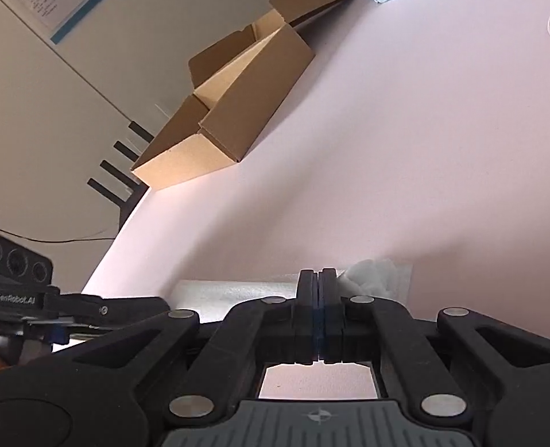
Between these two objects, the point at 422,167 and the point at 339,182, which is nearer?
the point at 422,167

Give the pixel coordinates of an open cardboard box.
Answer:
(237,106)

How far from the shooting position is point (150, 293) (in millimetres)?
361

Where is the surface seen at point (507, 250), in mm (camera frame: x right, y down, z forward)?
(73, 10, 121)

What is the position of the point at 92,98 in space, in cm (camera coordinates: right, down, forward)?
(-72.5, -46.8, 152.5)

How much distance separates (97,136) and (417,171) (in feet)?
5.22

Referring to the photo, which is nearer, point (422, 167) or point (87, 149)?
point (422, 167)

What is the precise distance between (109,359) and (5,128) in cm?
167.5

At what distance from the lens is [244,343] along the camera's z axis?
0.09 meters

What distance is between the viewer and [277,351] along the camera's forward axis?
0.339ft

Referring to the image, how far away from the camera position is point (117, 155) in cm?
157.0

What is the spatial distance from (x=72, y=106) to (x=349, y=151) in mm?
1551

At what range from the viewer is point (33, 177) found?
1.44 metres

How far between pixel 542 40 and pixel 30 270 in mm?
394

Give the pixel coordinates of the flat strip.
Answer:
[226,289]

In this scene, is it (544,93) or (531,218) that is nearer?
(531,218)

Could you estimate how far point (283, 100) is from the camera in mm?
420

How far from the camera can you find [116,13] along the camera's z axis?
1.53 m

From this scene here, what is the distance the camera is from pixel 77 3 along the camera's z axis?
1450mm
